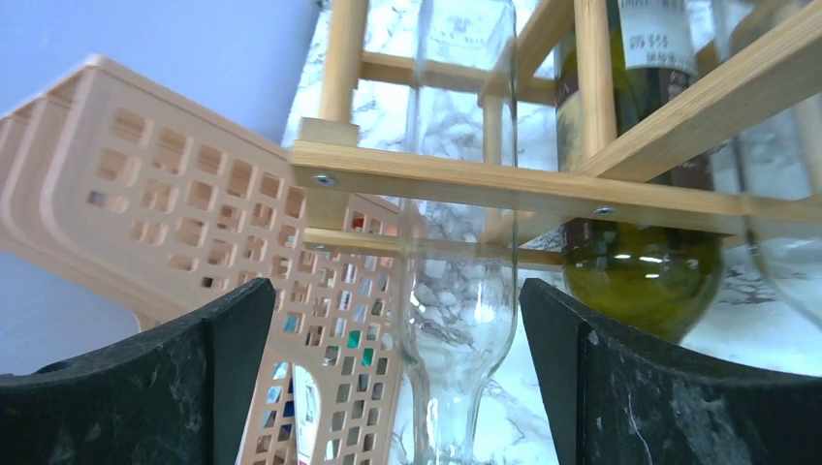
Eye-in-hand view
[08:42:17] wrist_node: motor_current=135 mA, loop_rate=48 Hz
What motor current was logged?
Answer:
135 mA
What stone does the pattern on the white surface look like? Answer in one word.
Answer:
Marble
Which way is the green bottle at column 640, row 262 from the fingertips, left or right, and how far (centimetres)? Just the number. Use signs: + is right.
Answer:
11.0
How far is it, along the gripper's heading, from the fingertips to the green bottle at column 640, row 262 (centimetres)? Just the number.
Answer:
3.3
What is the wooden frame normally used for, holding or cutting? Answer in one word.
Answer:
Holding
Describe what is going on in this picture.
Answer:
Two dark gripper fingers reach in from the bottom of the view, on either side of an upside-down clear glass bottle in a wooden rack. A dark green bottle and another clear glass item are also in the rack to the right. On the left is a pale pink plastic basket with square holes, and a white surface with grey veins lies underneath.
